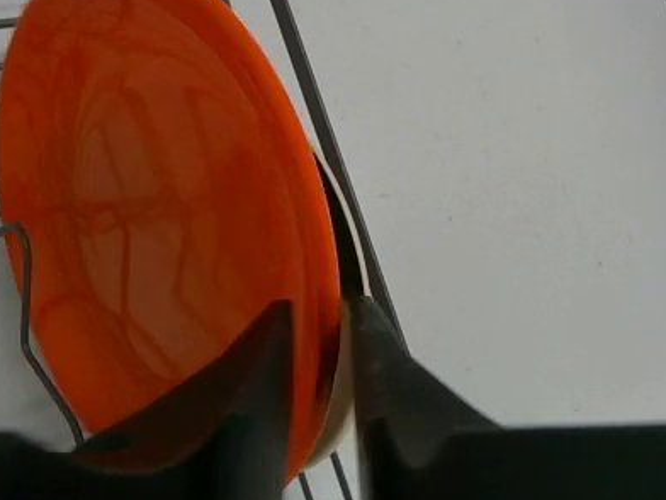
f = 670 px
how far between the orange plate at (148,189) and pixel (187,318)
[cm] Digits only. 3.7
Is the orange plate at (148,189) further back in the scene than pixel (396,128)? no
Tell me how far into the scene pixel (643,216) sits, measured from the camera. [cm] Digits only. 47.7
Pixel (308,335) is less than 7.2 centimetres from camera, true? no
